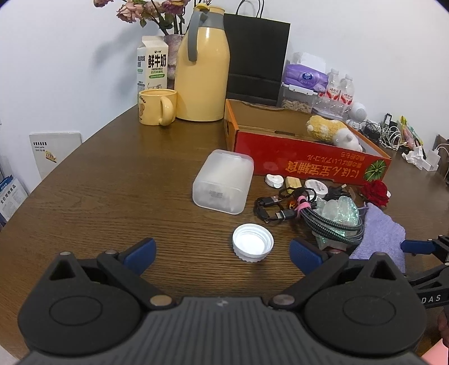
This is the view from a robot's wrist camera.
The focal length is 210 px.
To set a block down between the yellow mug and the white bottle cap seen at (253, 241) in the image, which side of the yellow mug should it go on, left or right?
right
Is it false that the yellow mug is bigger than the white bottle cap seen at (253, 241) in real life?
no
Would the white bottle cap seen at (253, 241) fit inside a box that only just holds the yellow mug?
yes
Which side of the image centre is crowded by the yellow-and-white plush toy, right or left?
right
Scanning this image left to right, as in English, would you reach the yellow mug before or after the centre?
before
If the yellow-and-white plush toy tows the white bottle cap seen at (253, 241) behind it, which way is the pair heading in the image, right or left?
right
